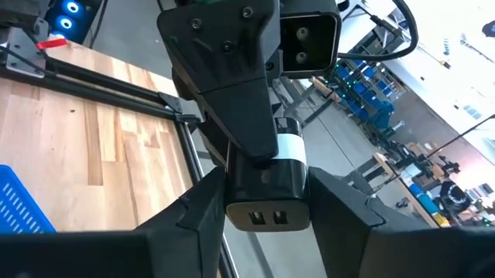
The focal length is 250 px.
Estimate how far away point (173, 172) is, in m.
0.54
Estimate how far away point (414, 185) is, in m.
2.42
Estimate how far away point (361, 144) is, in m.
4.87
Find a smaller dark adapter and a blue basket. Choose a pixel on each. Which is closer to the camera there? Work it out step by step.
Smaller dark adapter: pixel (265, 190), depth ≈ 9.0 cm
Blue basket: pixel (23, 218), depth ≈ 28.8 cm
Depths: 9.0 < 28.8
Closer to the camera: smaller dark adapter
